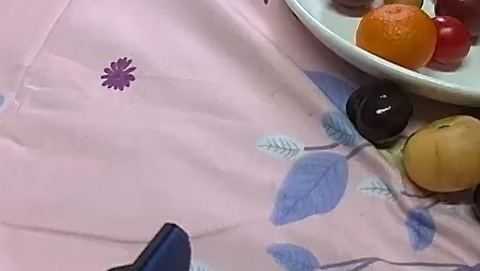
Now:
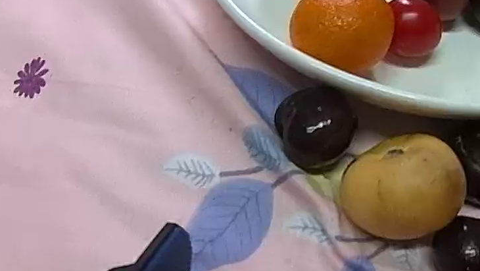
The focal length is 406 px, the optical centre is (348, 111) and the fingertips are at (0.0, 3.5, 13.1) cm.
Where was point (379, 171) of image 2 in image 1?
[435, 136]
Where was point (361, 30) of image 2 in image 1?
[416, 37]
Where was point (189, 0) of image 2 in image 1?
[259, 16]
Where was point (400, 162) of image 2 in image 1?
[450, 130]
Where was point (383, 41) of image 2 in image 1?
[429, 48]
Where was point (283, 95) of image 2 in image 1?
[350, 90]
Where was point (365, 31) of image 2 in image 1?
[419, 38]
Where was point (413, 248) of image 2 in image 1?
[458, 204]
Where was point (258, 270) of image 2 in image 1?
[340, 220]
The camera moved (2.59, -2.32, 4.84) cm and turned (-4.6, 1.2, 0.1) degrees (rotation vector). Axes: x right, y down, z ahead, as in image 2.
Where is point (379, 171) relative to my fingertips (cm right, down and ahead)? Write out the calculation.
Match in image 1: (435, 136)
Lens distortion: small
Without the rotation = (435, 136) rotated by (4.6, -1.2, -0.1) degrees = (426, 103)
Disparity in y = 103 - 171 = -68 px
Pixels from centre = 103 - 111 = -8 px
Depth = (focal length * move down - pixels from centre * move ahead) / disparity = (406 * (-2.32) - (-8) * 4.84) / (-68) = (-941.92 - (-38.72)) / (-68) = -903.2 / (-68) = 13.3 cm
Right of the camera = (x - centre x) * depth / focal length = (379 - 348) * 13.3 / 406 = 1.0 cm
Down from the camera = (y - centre y) * depth / focal length = (171 - 111) * 13.3 / 406 = 2.0 cm
Offset = (right, down, depth) - fingertips = (1.0, 2.0, 13.3) - (0.0, 3.5, 13.1) = (1.0, -1.5, 0.2) cm
Between the fingers? maybe
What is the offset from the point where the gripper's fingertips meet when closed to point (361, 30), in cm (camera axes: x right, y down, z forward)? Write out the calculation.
Match in image 1: (416, 37)
Lens distortion: small
Without the rotation = (416, 37) rotated by (4.6, -1.2, -0.1) degrees = (408, 3)
Disparity in x = 408 - 361 = 47 px
Pixels from centre = 408 - 348 = 60 px
Depth = (focal length * move right - pixels from centre * move ahead) / disparity = (406 * 2.59 - 60 * 4.84) / 47 = (1051.54 - 290.4) / 47 = 761.14 / 47 = 16.2 cm
Right of the camera = (x - centre x) * depth / focal length = (361 - 348) * 16.2 / 406 = 0.5 cm
Down from the camera = (y - centre y) * depth / focal length = (30 - 111) * 16.2 / 406 = -3.2 cm
Offset = (right, down, depth) - fingertips = (0.5, -3.2, 16.2) - (0.0, 3.5, 13.1) = (0.5, -6.7, 3.1) cm
Between the fingers? no
